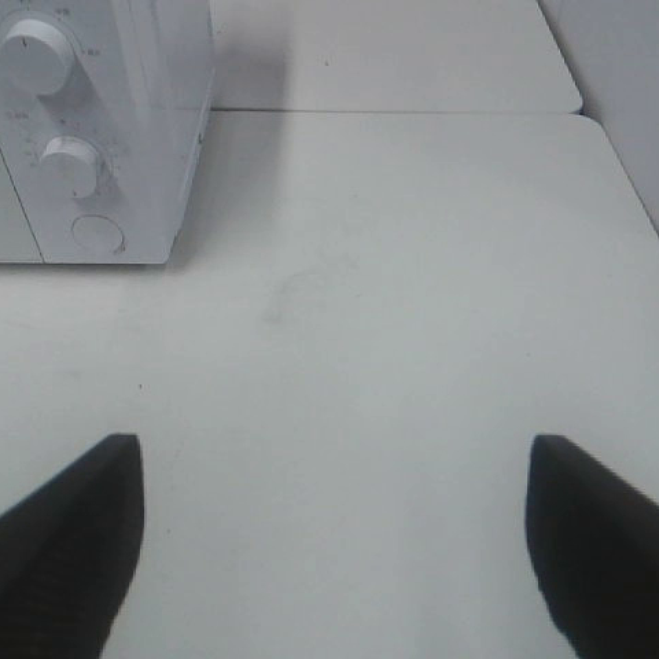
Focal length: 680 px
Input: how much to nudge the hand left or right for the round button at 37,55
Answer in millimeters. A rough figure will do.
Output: left 159 millimeters
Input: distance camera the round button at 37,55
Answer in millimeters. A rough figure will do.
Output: 381 millimeters
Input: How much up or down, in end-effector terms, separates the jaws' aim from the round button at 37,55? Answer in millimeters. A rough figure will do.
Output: up 64 millimeters
